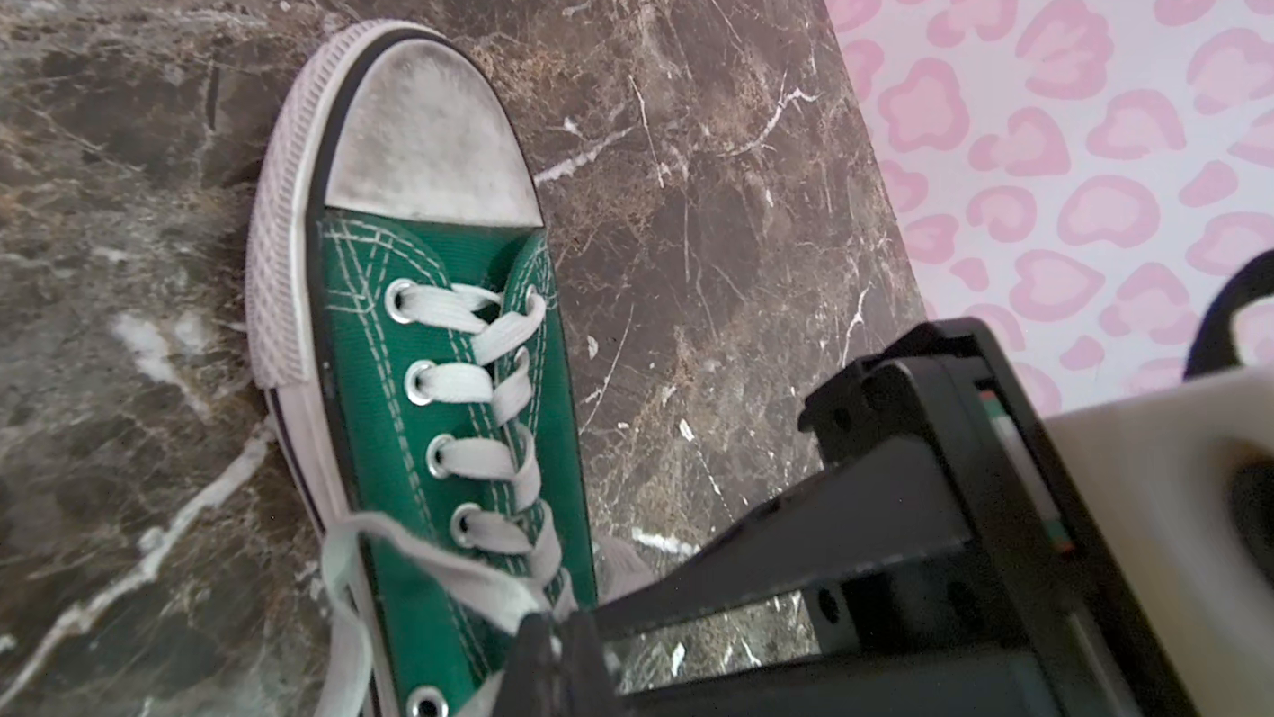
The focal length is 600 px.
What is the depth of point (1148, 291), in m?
0.580
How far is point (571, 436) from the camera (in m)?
0.175
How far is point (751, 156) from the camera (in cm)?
39.3
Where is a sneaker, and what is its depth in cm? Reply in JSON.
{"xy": [408, 355], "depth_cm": 13.8}
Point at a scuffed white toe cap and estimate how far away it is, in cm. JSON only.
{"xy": [426, 153], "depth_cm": 14.9}
